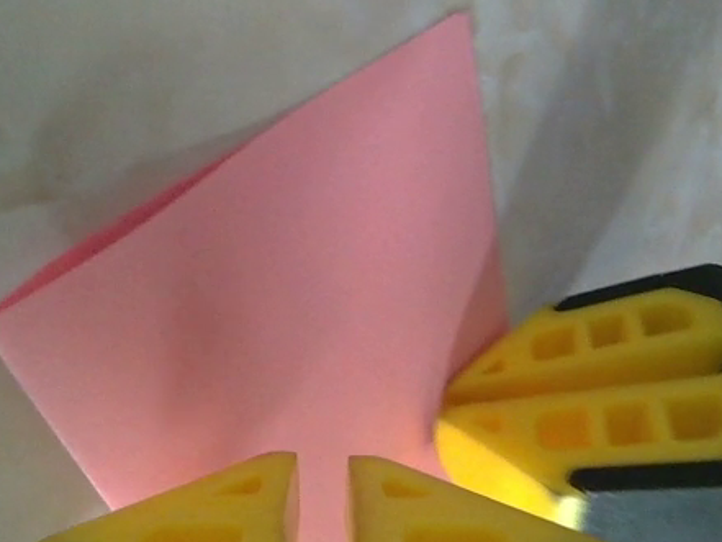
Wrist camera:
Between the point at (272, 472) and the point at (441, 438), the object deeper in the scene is the point at (441, 438).
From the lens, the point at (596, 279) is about 20.0 cm away.
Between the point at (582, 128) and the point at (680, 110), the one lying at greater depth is the point at (680, 110).
